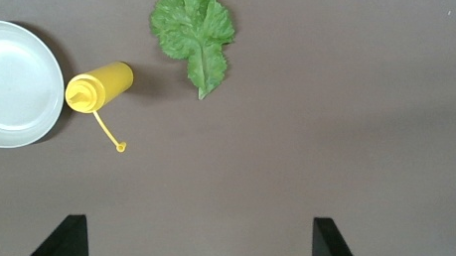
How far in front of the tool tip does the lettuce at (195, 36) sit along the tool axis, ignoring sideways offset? 42.2 centimetres
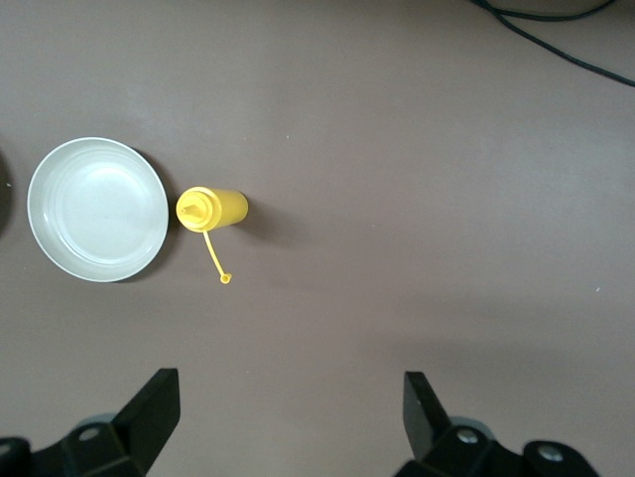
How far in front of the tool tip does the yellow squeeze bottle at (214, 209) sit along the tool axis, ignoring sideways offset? 26.6 centimetres
